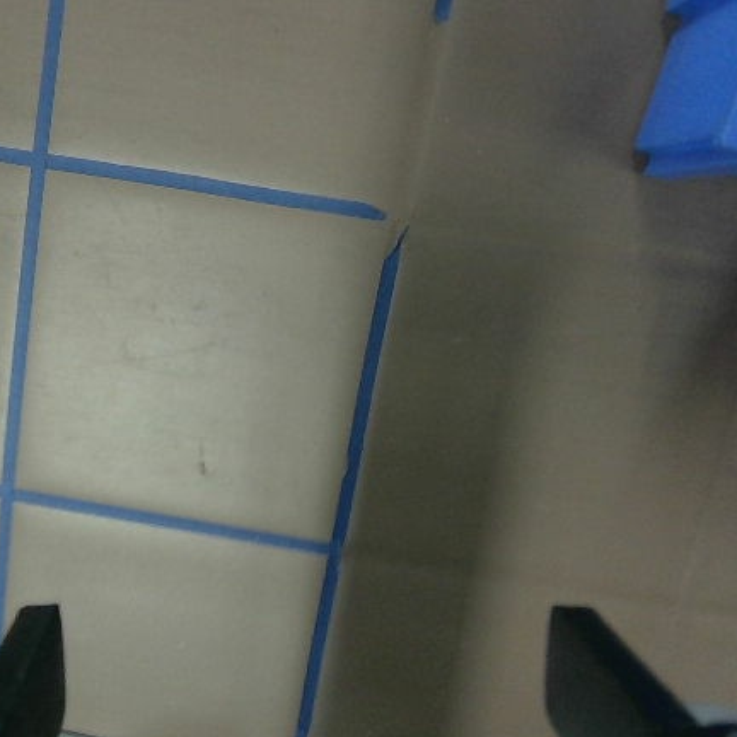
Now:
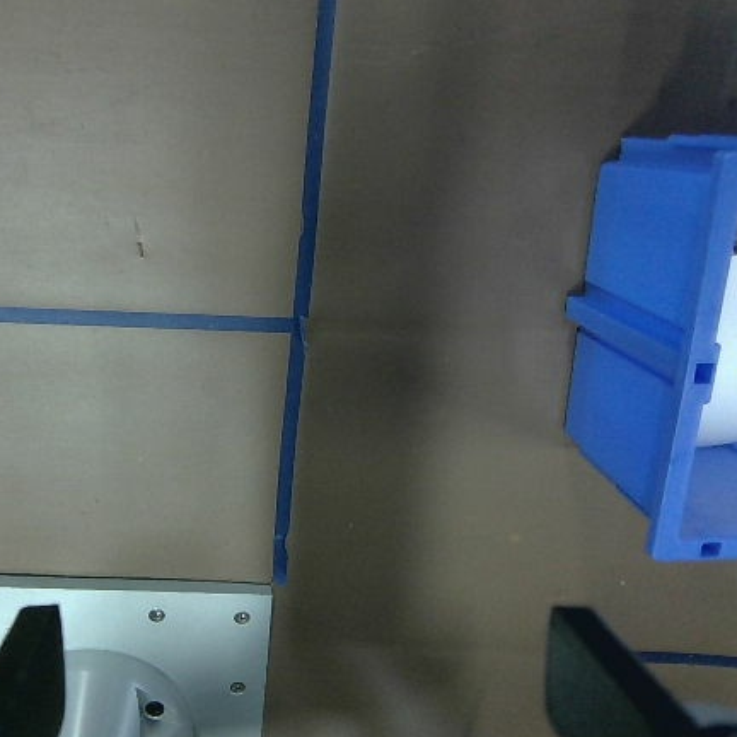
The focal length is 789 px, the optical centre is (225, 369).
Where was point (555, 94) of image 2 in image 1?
[584, 385]
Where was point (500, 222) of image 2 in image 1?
[526, 487]
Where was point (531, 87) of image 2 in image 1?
[562, 377]
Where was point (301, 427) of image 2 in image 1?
[327, 639]
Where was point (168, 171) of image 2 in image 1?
[234, 408]
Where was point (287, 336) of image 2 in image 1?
[324, 559]
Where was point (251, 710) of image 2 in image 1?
out of view
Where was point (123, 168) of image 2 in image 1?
[197, 400]
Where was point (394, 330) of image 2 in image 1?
[421, 566]
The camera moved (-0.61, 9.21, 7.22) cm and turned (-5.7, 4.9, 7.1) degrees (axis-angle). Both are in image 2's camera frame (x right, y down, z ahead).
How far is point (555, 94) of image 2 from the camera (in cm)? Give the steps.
Match in image 1: (584, 385)
Lens distortion: small
Without the rotation = (584, 385) rotated by (5.7, -4.9, -7.1) degrees = (502, 268)
Shift in y = 268 - 94 = 174 px
Pixels from centre = 268 - 369 = -101 px
Depth = (focal length * move down - pixels from centre * move ahead) / shift = (789 * 9.21 - (-101) * 7.22) / 174 = (7266.69 - (-729.22)) / 174 = 7995.91 / 174 = 46.0 cm
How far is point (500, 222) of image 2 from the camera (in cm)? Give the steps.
Match in image 1: (526, 487)
Lens distortion: small
Without the rotation = (526, 487) rotated by (5.7, -4.9, -7.1) degrees = (456, 373)
Shift in y = 373 - 222 = 151 px
Pixels from centre = 373 - 369 = 4 px
Depth = (focal length * move down - pixels from centre * move ahead) / shift = (789 * 9.21 - 4 * 7.22) / 151 = (7266.69 - 28.88) / 151 = 7237.81 / 151 = 47.9 cm
